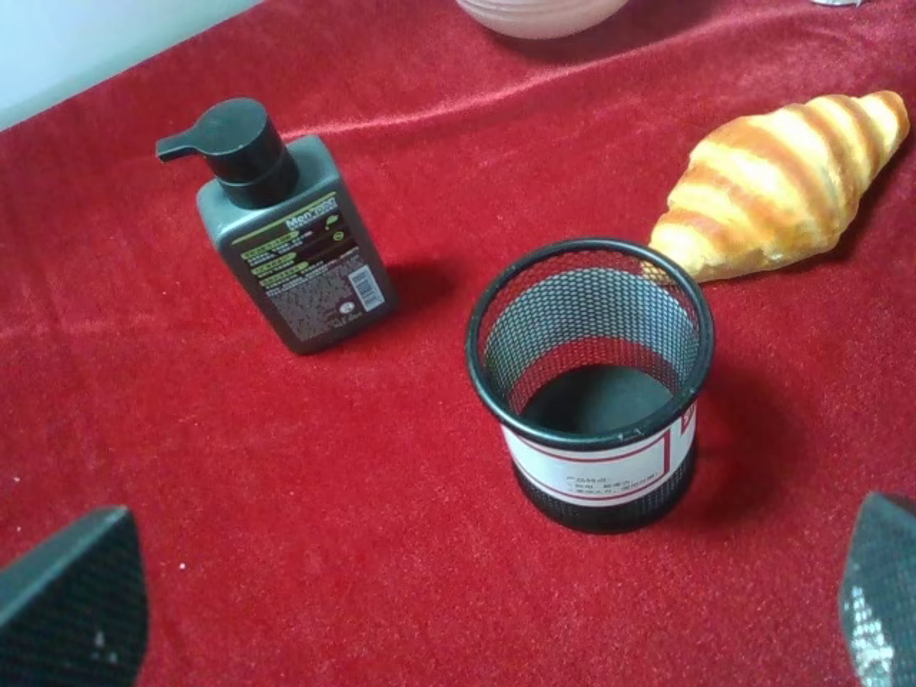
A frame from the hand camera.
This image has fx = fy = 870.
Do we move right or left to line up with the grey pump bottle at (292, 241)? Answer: Left for the grey pump bottle at (292, 241).
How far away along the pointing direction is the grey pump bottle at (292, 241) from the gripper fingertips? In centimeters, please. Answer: I'd say 28.1 cm.
